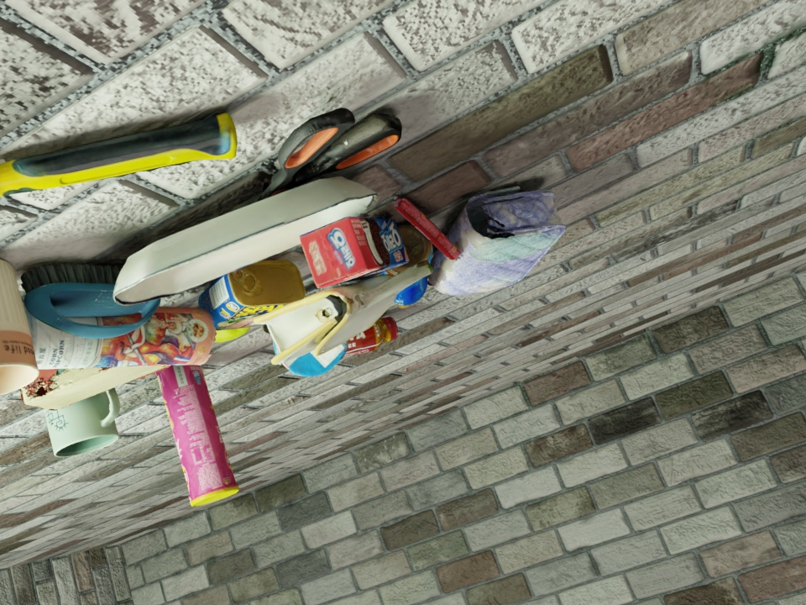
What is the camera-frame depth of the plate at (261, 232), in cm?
73.7
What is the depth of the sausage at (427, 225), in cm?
90.4
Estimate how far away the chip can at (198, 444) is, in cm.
113.8
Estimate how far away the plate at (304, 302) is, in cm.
108.6
